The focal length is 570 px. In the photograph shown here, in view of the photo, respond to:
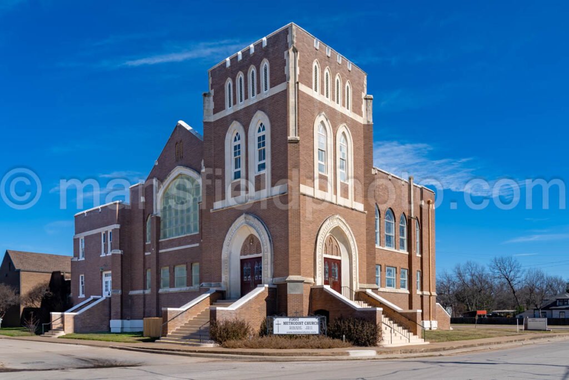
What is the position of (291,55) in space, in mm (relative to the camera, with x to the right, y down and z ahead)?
(341, -6604, 27938)

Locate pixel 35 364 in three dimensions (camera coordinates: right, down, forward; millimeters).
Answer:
(-8515, 5961, 19438)

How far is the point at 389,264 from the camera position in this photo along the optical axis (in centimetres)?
3688

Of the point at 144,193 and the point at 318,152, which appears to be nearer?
the point at 318,152

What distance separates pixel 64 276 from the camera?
5391 centimetres

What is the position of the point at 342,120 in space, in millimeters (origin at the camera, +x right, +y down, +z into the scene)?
(3185, -3810, 31203)

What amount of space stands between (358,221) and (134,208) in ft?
58.1

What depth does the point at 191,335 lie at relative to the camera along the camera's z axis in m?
25.7

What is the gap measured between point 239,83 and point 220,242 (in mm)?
8713

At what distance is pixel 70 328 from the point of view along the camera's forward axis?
3766cm

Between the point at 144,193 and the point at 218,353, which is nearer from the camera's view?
the point at 218,353

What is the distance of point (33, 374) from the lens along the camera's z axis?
16625mm

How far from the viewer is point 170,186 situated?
38.2 m

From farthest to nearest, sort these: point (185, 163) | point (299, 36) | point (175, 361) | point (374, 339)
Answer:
point (185, 163) → point (299, 36) → point (374, 339) → point (175, 361)

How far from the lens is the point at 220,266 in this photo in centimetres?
3044

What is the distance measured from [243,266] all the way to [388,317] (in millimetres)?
7886

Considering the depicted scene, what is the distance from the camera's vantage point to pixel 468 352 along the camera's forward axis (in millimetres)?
23828

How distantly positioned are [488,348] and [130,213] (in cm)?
2627

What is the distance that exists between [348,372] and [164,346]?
1111 centimetres

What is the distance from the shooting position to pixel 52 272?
53.9 meters

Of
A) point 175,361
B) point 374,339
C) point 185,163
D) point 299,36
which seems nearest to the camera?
point 175,361

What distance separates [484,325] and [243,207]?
3806 cm

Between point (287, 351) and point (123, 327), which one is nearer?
point (287, 351)
